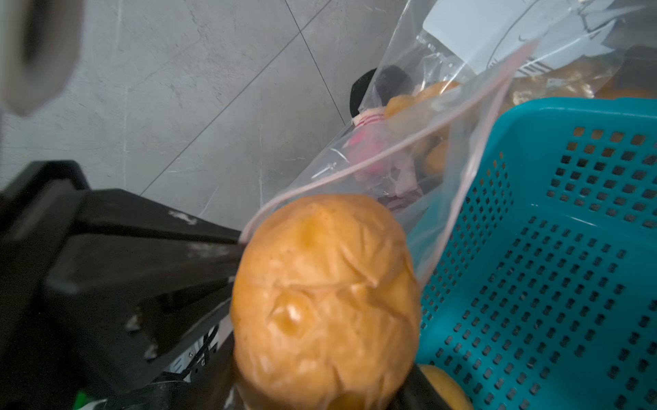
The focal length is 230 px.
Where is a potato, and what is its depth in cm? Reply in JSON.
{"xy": [324, 302], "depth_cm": 5.5}
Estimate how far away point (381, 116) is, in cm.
34.3
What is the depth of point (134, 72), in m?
0.342
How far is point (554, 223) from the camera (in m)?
0.234
